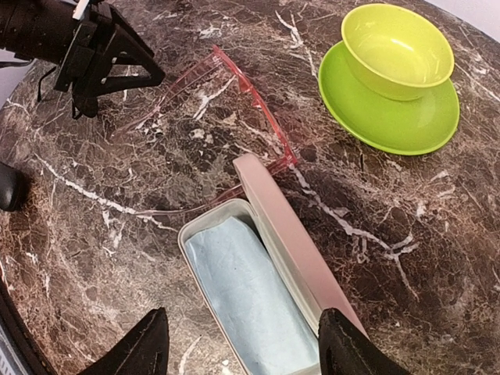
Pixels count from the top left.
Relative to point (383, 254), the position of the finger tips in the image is lower.
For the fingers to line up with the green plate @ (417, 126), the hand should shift 0.165 metres to the right.
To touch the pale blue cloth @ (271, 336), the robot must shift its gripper 0.022 metres to the right, 0.103 metres down and 0.060 metres forward.
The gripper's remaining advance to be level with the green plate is 0.156 metres.
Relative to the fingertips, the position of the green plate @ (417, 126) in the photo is higher.
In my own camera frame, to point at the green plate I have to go up.
